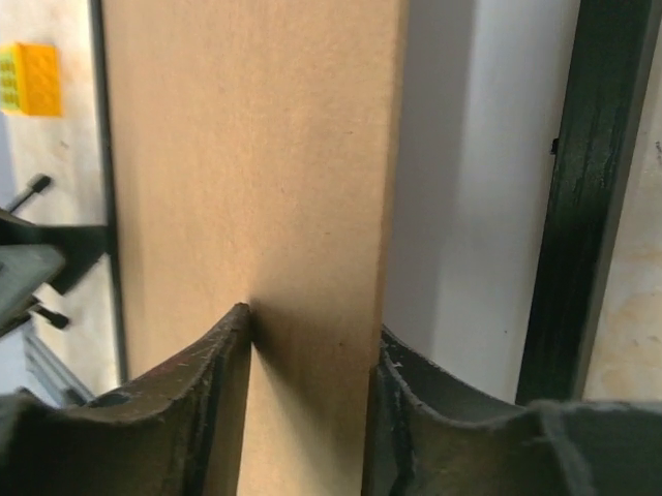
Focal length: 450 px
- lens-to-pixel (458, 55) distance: 0.148 m
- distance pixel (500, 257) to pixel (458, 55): 0.068 m
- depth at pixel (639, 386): 0.129 m
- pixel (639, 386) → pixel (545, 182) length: 0.064 m
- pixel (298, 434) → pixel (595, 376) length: 0.091 m
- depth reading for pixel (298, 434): 0.135 m
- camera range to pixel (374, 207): 0.098 m
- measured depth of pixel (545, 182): 0.136 m
